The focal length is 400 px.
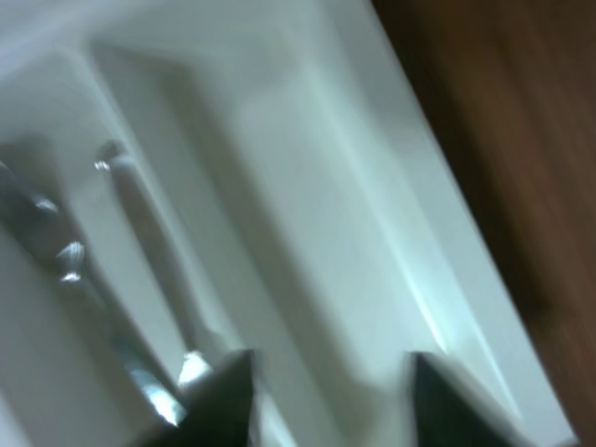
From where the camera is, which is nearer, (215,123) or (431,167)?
(431,167)

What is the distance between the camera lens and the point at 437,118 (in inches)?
8.69

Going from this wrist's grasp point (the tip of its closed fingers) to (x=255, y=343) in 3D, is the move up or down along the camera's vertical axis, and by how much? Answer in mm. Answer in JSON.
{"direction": "down", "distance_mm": 30}

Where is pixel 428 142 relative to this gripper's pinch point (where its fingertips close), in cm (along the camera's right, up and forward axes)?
(5.0, 7.0, 7.6)

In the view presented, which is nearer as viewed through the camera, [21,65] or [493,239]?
[21,65]

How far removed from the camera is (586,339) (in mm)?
224

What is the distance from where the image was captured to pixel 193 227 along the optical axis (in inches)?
7.49

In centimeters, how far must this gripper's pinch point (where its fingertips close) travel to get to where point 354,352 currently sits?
13.2

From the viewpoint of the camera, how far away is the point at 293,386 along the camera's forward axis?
220mm

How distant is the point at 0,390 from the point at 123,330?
0.180 feet

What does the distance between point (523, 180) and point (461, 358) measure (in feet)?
0.348

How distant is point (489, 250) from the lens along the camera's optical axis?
223 millimetres

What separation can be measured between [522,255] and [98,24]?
243mm

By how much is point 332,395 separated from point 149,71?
19.3 centimetres

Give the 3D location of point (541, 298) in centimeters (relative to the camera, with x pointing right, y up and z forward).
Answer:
(14.2, -4.4, 22.3)

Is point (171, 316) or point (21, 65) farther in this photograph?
point (171, 316)

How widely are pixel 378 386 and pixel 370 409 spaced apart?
1.3cm

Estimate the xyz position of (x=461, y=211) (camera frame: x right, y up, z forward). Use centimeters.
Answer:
(7.2, 0.5, 17.2)

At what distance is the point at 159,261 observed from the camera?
0.733ft

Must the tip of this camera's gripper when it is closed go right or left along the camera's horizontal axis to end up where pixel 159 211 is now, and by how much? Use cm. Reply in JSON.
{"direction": "left", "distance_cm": 6.7}

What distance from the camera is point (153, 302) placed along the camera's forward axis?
0.737 feet

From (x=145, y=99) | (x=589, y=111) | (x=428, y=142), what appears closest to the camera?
(x=428, y=142)

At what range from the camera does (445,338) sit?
214mm

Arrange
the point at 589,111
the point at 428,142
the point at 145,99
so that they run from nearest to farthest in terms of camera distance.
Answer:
the point at 428,142 → the point at 145,99 → the point at 589,111

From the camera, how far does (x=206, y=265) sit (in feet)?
0.615

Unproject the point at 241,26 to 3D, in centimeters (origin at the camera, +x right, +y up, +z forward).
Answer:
(-2.8, 10.0, 20.6)

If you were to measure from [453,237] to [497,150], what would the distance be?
8.2 centimetres
